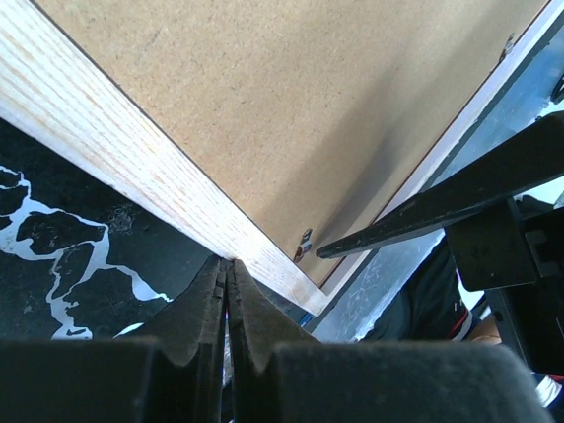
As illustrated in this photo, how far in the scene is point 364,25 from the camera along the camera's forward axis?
14.7 cm

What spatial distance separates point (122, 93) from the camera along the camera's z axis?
0.083 meters

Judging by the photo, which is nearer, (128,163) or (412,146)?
(128,163)

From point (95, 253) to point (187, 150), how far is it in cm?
4.2

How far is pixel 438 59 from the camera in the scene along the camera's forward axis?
0.225 metres

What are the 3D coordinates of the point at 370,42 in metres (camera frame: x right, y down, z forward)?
(0.031, -0.060, 0.157)

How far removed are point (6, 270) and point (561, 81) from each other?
94.2 centimetres

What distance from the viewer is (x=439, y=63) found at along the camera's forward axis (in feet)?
0.748

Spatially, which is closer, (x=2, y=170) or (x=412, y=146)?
(x=2, y=170)

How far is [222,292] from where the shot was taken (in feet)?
0.359

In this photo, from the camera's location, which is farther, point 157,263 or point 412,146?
point 412,146

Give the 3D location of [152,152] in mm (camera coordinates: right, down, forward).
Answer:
(-30, -14, 95)

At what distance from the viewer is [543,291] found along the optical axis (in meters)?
0.218

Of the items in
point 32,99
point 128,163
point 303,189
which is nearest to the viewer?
point 32,99

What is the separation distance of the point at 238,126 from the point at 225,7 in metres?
0.035

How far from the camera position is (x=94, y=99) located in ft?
0.255

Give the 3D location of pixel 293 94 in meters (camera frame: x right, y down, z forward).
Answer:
(0.003, -0.037, 0.136)

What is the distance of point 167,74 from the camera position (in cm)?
9.1

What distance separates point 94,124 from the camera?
8.0cm

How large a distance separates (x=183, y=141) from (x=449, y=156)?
378 mm

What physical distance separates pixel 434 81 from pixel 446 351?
22.9cm

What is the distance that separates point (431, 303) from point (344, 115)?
3.393 ft

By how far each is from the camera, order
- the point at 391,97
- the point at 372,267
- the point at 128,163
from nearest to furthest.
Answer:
the point at 128,163
the point at 391,97
the point at 372,267
